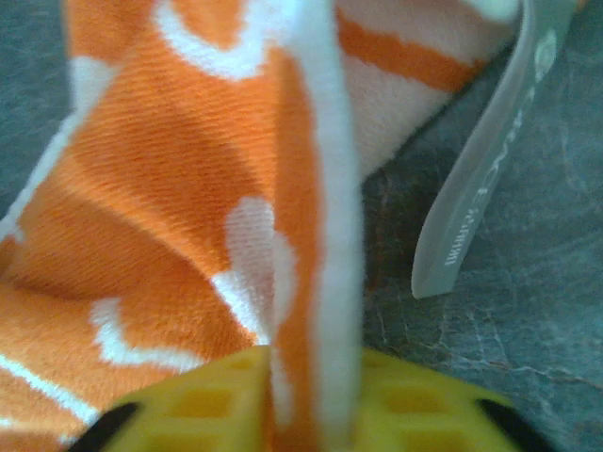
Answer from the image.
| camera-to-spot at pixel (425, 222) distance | 0.088 metres |
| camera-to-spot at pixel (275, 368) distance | 0.072 metres |
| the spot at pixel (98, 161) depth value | 0.095 metres |
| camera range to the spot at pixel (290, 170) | 0.078 metres |
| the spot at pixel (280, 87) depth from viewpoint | 0.079 metres |
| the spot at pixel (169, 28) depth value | 0.086 metres |
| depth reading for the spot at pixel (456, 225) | 0.086 metres |
